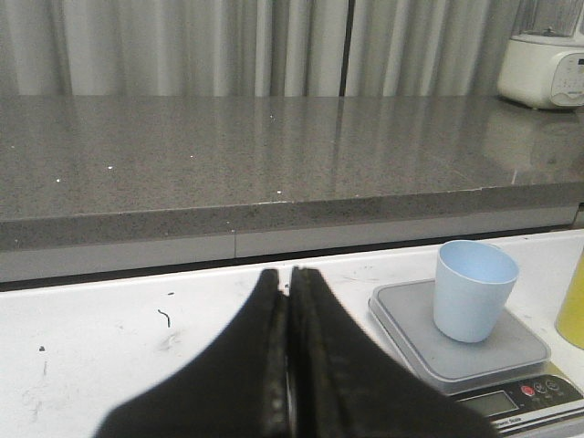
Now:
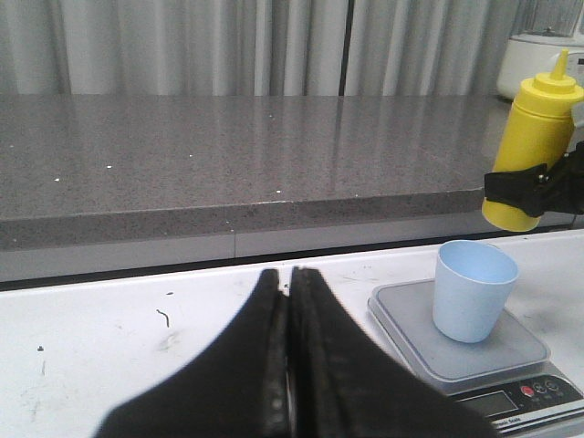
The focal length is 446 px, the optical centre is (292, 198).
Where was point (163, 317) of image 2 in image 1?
[164, 317]
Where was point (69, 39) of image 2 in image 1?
[70, 40]
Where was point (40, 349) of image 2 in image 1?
[42, 349]
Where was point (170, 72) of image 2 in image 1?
[170, 73]
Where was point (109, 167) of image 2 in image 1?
[109, 168]
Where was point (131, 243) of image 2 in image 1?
[132, 243]
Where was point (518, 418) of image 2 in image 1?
[519, 418]
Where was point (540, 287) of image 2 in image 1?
[541, 287]
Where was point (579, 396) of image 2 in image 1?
[580, 396]
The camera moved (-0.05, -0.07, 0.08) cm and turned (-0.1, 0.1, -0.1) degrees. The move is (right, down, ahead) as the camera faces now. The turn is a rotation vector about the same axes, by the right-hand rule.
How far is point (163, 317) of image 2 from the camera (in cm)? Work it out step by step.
Same point in image 1: (164, 317)
Lens distortion: small
With the camera's turn undone = (164, 317) rotated by (0.1, -0.1, 0.1) degrees = (163, 316)
Parallax in y = 316 - 317 = -1 px, too small to triangulate
Depth by eye: about 52.5 cm
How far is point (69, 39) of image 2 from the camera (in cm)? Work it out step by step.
Same point in image 1: (70, 40)
Lens distortion: small
With the camera's turn undone = (70, 40) rotated by (0.1, -0.1, 0.1) degrees = (69, 39)
Parallax in x = 69 - 69 = 0 px, too small to triangulate
Depth by eye: about 103.3 cm
